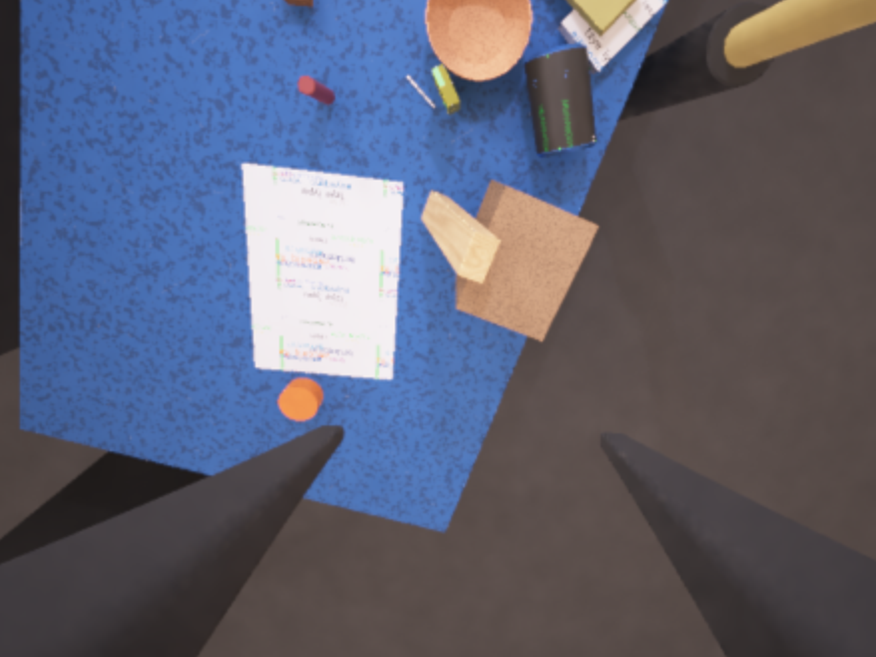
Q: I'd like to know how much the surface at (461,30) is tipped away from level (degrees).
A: 0
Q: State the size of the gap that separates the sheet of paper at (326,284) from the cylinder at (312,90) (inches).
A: 3
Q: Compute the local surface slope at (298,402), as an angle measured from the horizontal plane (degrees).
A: 0
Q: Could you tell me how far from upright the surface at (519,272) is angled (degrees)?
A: 90
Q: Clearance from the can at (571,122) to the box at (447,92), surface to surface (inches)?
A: 3
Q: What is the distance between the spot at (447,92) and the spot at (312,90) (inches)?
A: 6
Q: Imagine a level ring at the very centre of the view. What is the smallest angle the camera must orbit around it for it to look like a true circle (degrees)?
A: 20
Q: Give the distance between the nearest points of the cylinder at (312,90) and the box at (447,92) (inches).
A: 5
